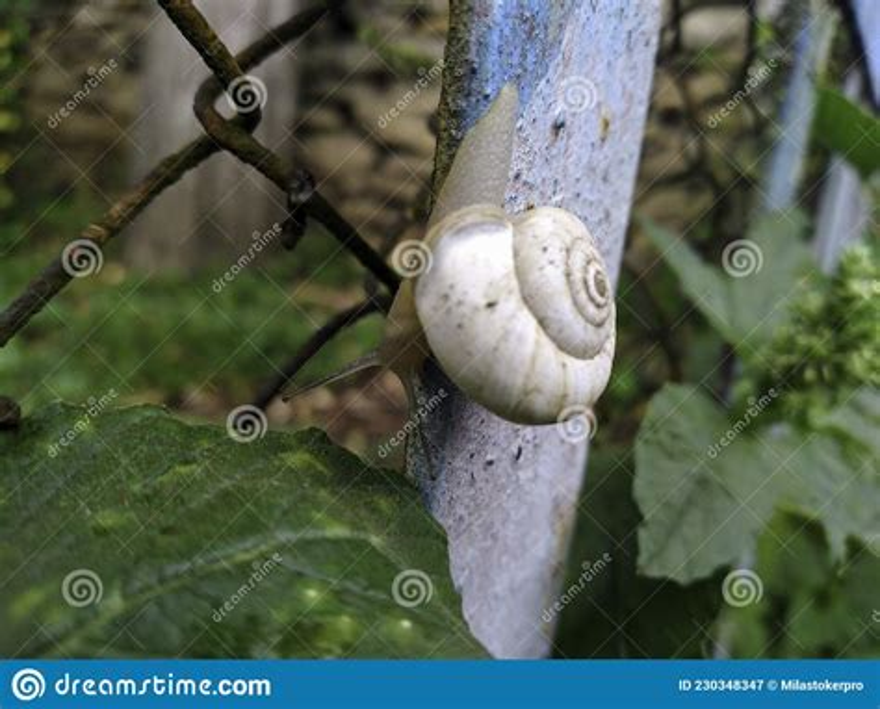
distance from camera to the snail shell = 6 inches
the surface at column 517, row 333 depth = 6 inches
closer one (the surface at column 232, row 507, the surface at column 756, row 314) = The surface at column 232, row 507
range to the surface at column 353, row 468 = 6 inches
